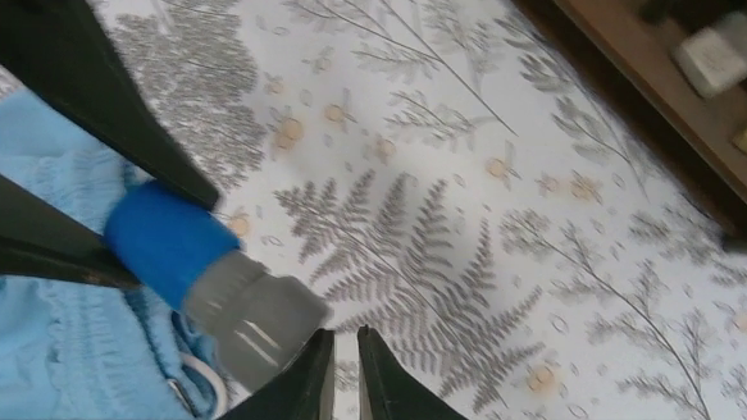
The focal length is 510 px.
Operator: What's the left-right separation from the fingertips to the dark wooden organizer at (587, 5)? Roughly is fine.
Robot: Right 95mm
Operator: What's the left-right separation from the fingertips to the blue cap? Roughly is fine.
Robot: Left 49mm
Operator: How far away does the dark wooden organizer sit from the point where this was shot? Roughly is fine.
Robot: 197mm
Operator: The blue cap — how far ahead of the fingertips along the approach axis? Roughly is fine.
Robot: 13mm
